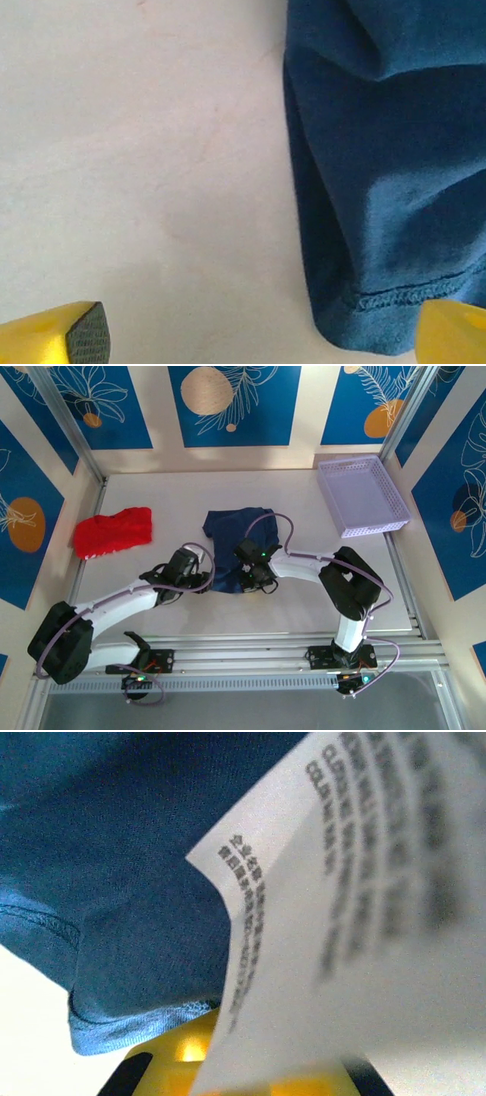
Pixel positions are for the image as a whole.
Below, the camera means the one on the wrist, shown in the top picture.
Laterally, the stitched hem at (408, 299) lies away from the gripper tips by 43 millimetres right.
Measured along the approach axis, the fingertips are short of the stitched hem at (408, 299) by 34 millimetres.
